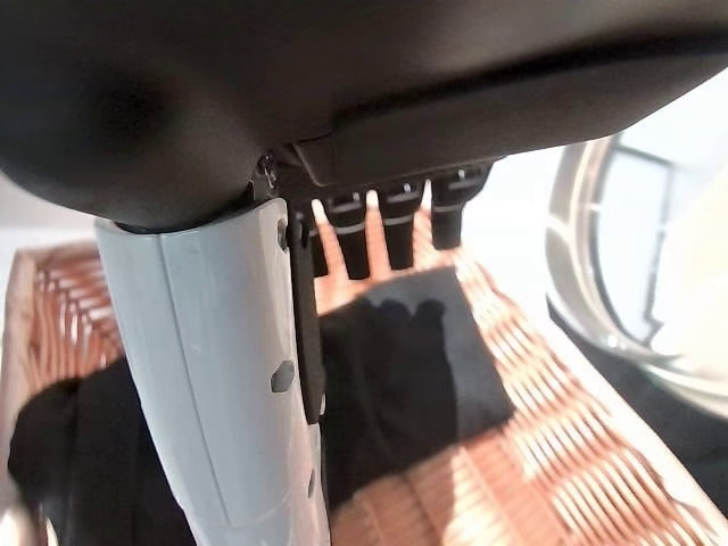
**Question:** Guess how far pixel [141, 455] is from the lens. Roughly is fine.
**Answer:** about 20 centimeters

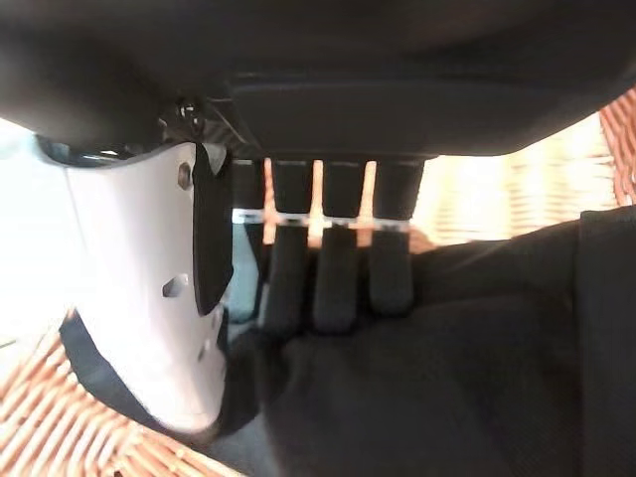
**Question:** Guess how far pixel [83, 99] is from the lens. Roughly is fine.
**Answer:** about 5 centimeters

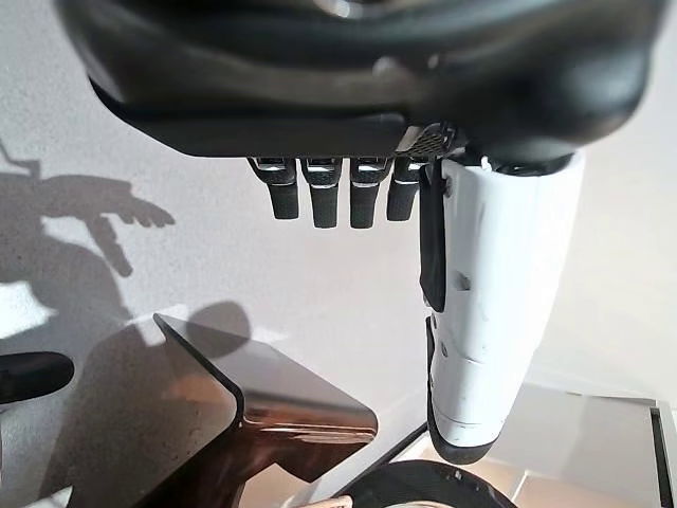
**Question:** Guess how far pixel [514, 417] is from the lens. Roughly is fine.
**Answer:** about 128 centimeters

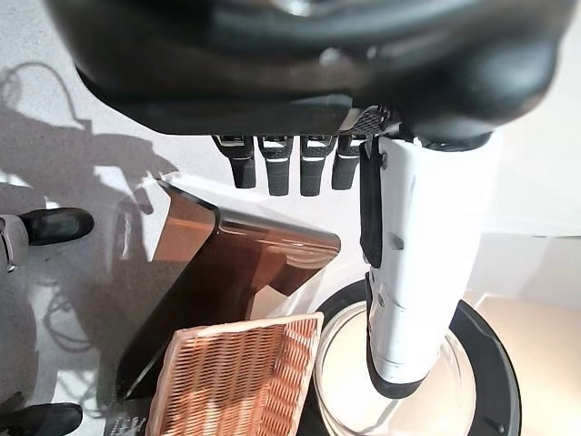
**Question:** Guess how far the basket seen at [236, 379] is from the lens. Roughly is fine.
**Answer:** about 47 centimeters

